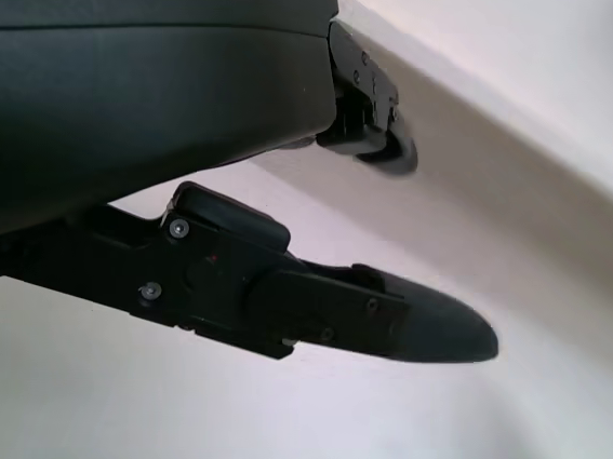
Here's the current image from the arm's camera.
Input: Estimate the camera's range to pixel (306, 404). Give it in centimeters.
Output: 24cm
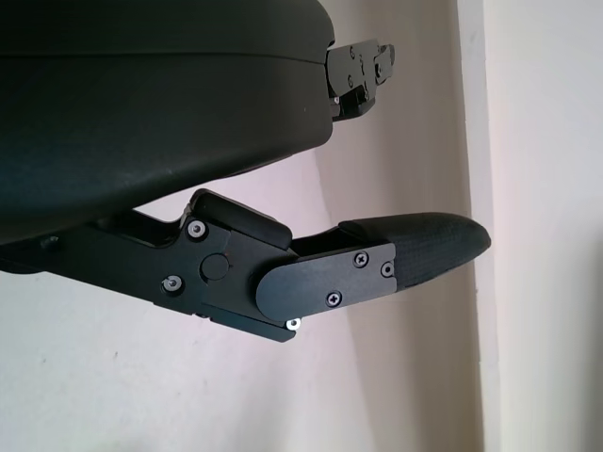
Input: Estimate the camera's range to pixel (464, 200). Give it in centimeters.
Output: 38cm
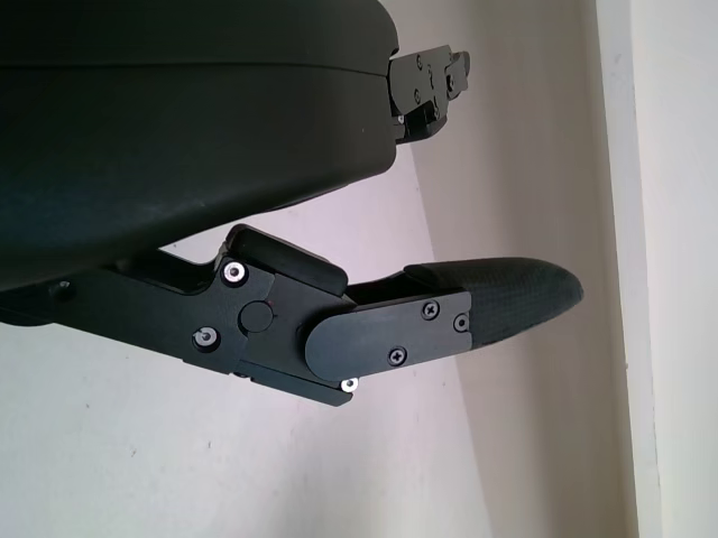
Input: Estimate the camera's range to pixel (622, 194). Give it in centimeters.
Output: 34cm
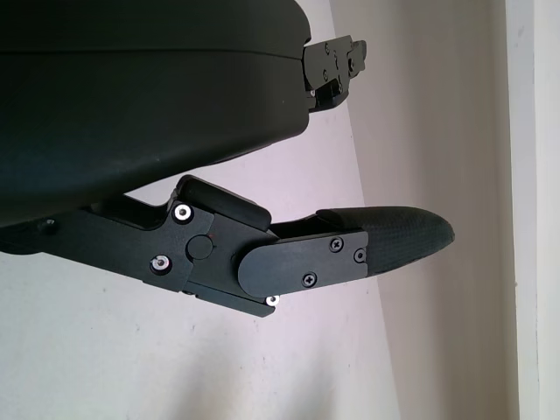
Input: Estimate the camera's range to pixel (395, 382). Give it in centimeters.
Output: 49cm
